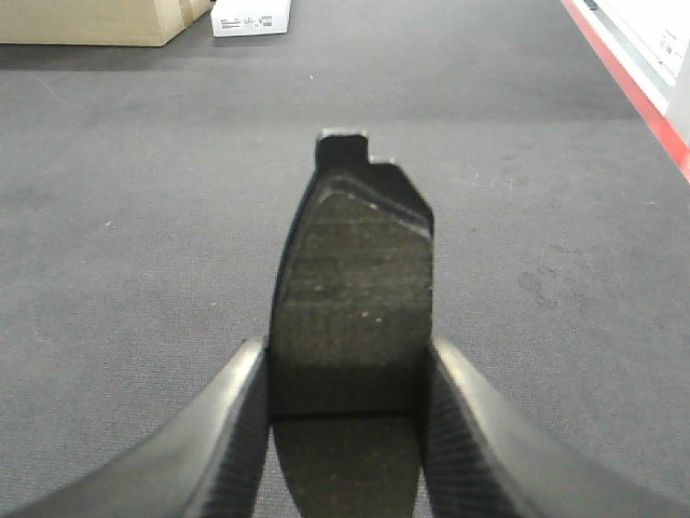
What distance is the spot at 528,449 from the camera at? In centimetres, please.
Estimated at 7.8cm.

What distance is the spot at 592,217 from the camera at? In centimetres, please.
Estimated at 52.0cm.

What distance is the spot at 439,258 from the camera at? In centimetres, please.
Estimated at 48.2cm.

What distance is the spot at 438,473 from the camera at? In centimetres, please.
Estimated at 10.3cm.

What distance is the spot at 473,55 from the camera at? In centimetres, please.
Estimated at 86.4cm.

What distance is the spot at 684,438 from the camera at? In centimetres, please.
Estimated at 33.7cm.

